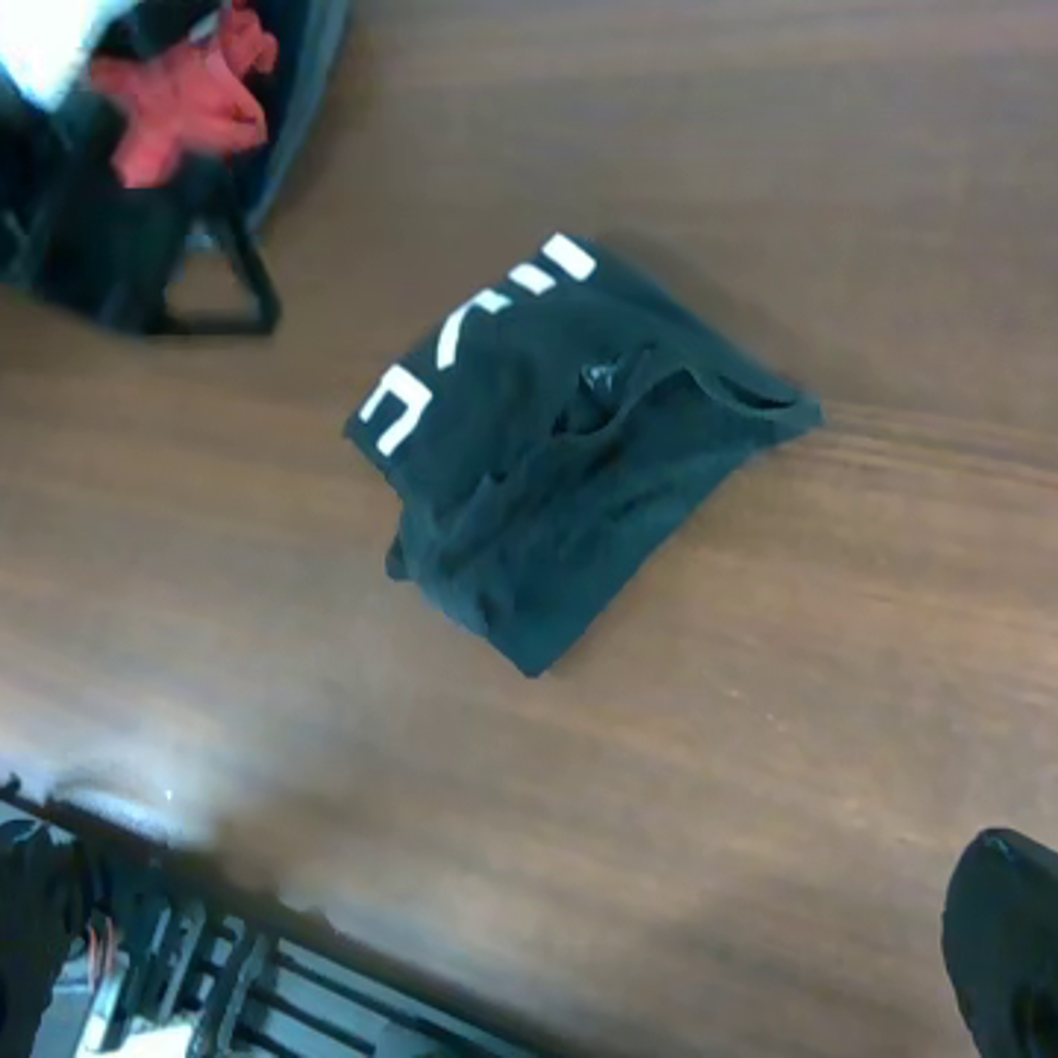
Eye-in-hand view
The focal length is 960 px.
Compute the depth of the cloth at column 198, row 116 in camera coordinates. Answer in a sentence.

The camera is 720 mm from the cloth at column 198, row 116.

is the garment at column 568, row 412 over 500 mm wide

no

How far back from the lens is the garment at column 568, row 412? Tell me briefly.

Looks like 520 mm.

